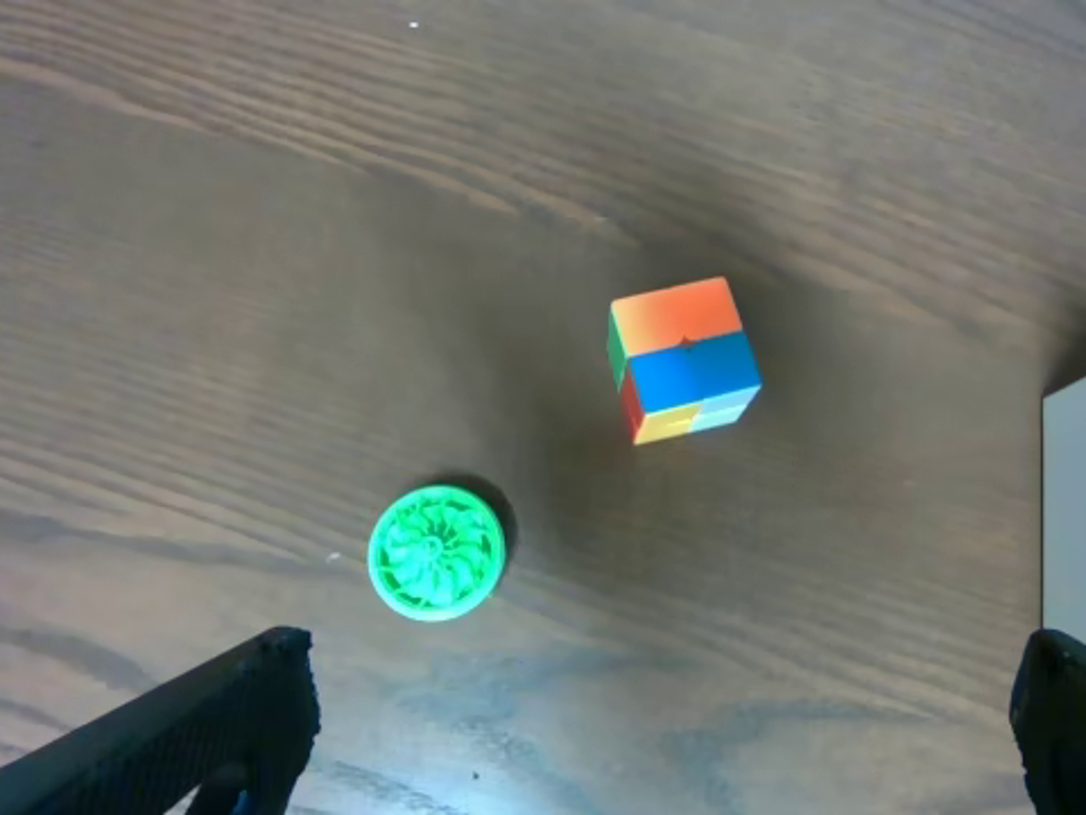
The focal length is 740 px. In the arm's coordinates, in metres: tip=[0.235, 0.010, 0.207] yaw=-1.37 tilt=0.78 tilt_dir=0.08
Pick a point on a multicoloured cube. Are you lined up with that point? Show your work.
Multicoloured cube: at (682, 358)
Spot straight below the gripper: (586, 656)
Gap right in the picture ≈ 0.032 m
Gap up in the picture ≈ 0.111 m
Picture right, in the arm's axes = (cos(yaw), sin(yaw)) = (cos(-1.37), sin(-1.37)) = (0.199, -0.980)
Picture up, in the arm's axes = (-sin(yaw), cos(yaw)) = (0.980, 0.199)
Move = gap right × picture right + gap up × picture up = 0.032 × (0.199, -0.980) + 0.111 × (0.980, 0.199) = (0.115, -0.009) m
New position = tip + move = (0.235, 0.010) + (0.115, -0.009) = (0.350, 0.001) m
Distance to move = √(0.115² + (-0.009)²) = 0.115 m
Lined up (within 0.02 m)? 0.115 ≥ 0.02, so no
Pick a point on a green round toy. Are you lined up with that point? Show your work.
Green round toy: at (435, 544)
Spot straight below the gripper: (586, 656)
Gap right in the picture ≈ -0.060 m
Gap up in the picture ≈ 0.040 m
Picture right, in the arm's axes = (cos(yaw), sin(yaw)) = (cos(-1.37), sin(-1.37)) = (0.199, -0.980)
Picture up, in the arm's axes = (-sin(yaw), cos(yaw)) = (0.980, 0.199)
Move = gap right × picture right + gap up × picture up = -0.060 × (0.199, -0.980) + 0.040 × (0.980, 0.199) = (0.027, 0.067) m
New position = tip + move = (0.235, 0.010) + (0.027, 0.067) = (0.262, 0.077) m
Distance to move = √(0.027² + 0.067²) = 0.072 m
Lined up (within 0.02 m)? 0.072 ≥ 0.02, so no
